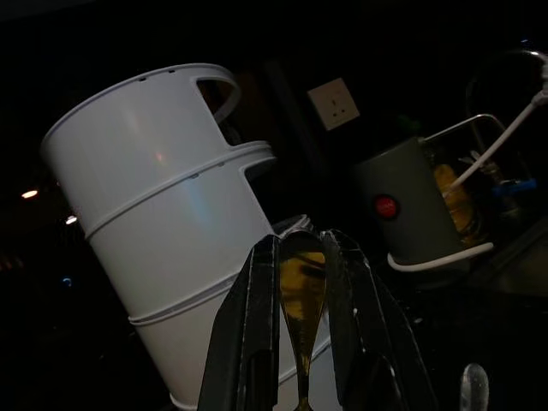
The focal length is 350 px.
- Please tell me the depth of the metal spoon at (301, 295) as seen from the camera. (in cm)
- 10.3 centimetres
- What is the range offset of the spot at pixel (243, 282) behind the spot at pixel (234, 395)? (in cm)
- 2.1 centimetres
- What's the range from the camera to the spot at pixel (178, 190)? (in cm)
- 31.3 centimetres
